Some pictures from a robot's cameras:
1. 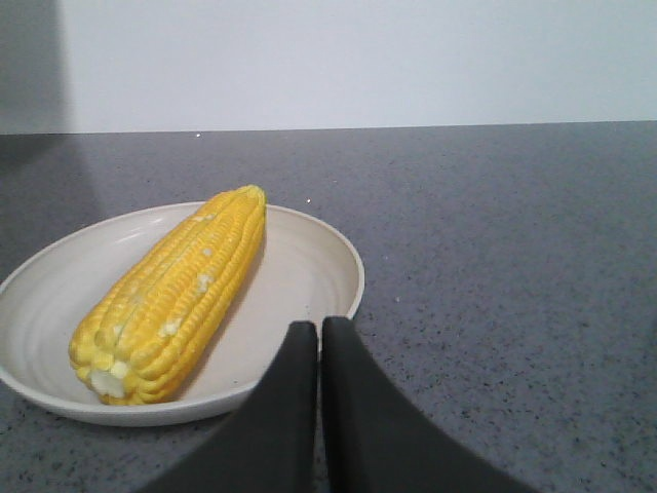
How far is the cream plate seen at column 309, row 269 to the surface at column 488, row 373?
4.6 inches
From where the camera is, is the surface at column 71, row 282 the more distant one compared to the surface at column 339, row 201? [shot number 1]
No
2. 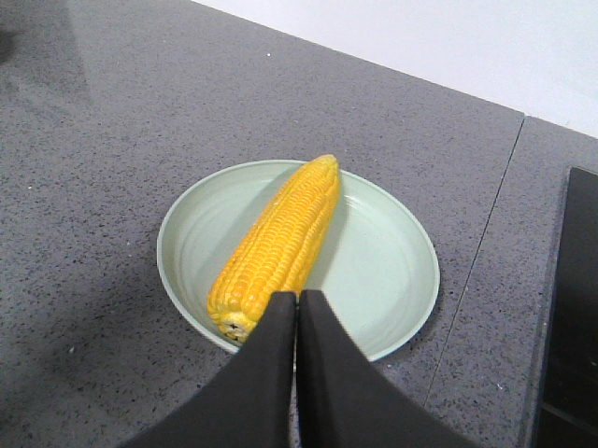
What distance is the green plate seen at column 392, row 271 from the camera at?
12.6 inches
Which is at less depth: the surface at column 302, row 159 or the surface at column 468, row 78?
The surface at column 302, row 159
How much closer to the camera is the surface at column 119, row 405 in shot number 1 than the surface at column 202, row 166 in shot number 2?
7.1 inches
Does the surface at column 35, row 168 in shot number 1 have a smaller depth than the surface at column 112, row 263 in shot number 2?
No
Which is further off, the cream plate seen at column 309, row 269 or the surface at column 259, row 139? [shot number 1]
The surface at column 259, row 139
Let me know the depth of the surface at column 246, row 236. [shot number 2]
12.2 inches
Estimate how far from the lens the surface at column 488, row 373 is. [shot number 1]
9.4 inches
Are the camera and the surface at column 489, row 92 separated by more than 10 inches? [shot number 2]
Yes
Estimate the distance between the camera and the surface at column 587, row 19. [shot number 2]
19.6 inches
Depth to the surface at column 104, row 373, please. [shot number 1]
8.2 inches
